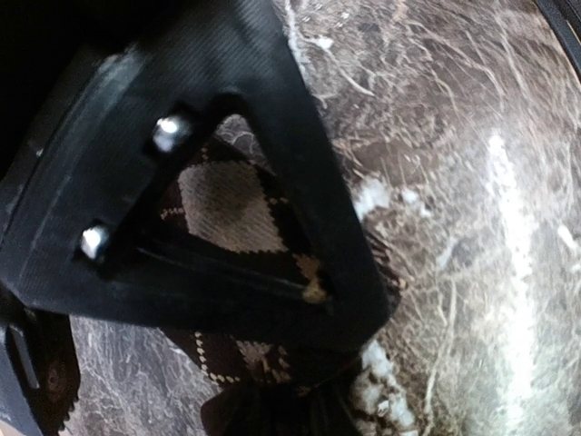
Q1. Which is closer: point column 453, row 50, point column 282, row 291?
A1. point column 282, row 291

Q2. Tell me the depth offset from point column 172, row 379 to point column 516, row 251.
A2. -45 mm

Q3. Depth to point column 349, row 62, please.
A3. 115 mm

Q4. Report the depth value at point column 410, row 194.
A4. 96 mm

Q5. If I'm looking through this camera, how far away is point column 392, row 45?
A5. 108 mm

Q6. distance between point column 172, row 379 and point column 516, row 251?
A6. 144 mm

